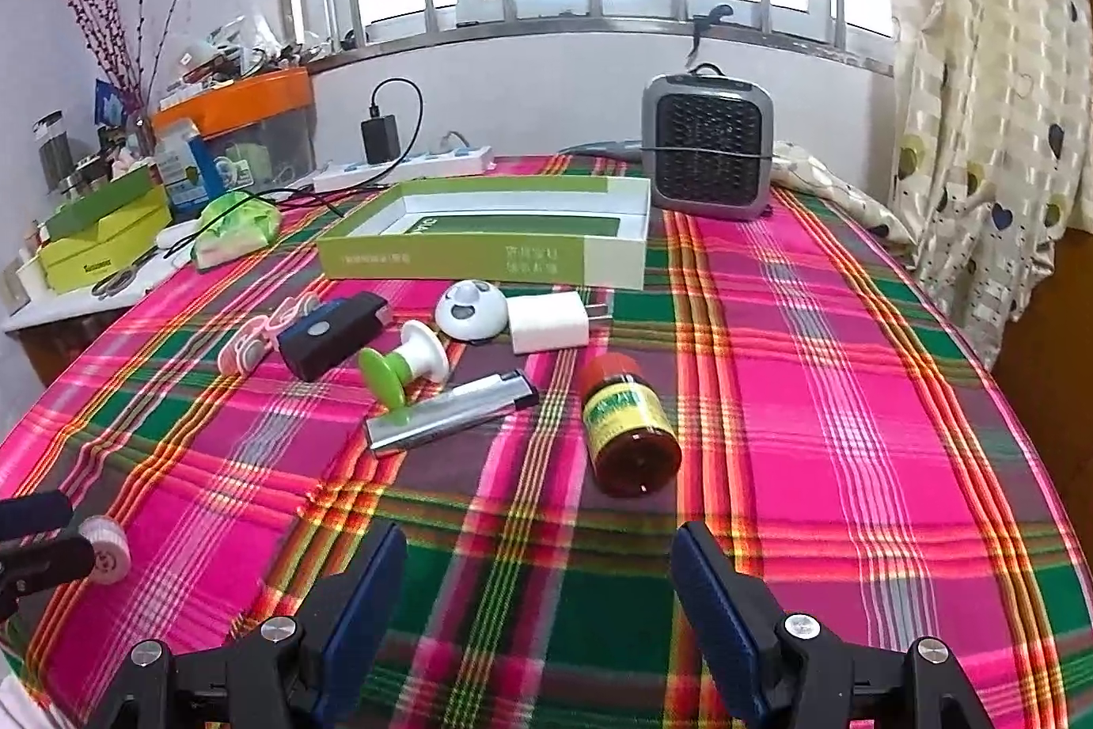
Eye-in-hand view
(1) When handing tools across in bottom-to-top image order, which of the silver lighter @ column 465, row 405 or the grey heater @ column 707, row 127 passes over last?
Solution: the grey heater
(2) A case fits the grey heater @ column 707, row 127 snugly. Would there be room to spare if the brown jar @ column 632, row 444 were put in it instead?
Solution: yes
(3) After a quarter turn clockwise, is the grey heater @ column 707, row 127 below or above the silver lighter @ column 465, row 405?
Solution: below
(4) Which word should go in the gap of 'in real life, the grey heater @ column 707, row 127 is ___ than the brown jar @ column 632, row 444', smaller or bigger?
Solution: bigger
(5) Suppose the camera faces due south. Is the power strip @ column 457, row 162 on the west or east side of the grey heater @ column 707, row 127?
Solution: east
